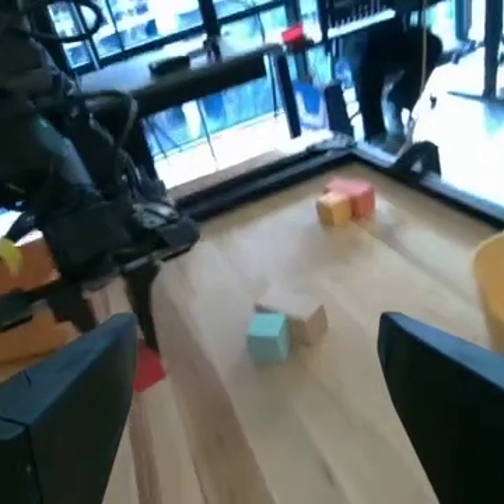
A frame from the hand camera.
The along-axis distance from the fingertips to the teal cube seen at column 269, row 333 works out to 24.1 centimeters.
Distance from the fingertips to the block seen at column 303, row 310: 29.9 centimeters.
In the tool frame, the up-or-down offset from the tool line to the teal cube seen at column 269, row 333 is 14.4 centimeters down.
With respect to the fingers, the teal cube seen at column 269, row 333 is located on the right.
